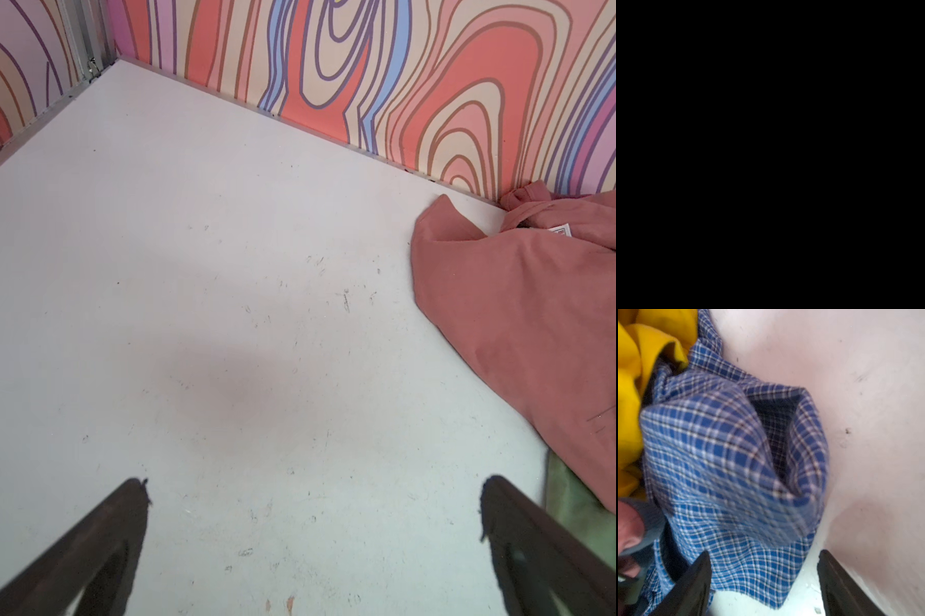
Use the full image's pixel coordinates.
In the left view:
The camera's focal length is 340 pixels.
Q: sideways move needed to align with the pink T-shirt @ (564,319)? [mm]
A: 208 mm to the right
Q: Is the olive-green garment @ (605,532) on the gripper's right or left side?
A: Right
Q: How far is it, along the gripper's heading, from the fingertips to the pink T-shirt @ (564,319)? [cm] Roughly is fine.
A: 18 cm
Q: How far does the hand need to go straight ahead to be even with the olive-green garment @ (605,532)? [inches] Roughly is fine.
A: 3 in
